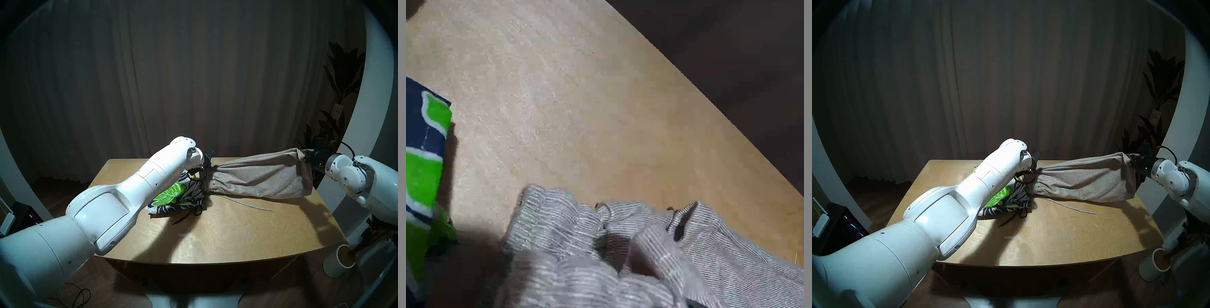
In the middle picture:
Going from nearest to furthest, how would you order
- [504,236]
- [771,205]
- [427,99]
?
[427,99], [504,236], [771,205]

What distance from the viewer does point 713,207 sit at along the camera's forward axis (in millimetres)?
252

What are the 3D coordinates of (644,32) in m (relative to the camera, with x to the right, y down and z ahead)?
(0.096, -0.321, 0.895)

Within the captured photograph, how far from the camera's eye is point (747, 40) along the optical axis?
76.6 centimetres

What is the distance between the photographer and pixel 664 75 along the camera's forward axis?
10.41 inches

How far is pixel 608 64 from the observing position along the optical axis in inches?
9.42

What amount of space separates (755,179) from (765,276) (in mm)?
94

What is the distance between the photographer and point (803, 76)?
753 millimetres

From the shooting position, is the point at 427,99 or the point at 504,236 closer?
the point at 427,99

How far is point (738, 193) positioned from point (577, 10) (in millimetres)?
188

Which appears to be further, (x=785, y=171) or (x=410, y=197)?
(x=785, y=171)

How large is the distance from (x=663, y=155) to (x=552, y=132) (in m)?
0.08

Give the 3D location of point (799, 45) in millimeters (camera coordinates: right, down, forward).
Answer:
(428, -262, 704)

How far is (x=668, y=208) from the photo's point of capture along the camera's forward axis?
23.0cm

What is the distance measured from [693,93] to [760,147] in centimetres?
82.8

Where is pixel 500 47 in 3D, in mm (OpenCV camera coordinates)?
(-60, -61, 204)

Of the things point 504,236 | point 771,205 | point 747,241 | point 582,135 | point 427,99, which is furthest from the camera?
point 771,205

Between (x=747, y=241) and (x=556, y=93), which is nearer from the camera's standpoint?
(x=556, y=93)

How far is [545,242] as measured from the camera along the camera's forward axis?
17.1 centimetres

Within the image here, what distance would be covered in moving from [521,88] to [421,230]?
0.11 metres

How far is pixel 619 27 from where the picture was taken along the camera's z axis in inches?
9.99

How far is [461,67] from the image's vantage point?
0.623 ft

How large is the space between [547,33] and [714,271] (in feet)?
0.62
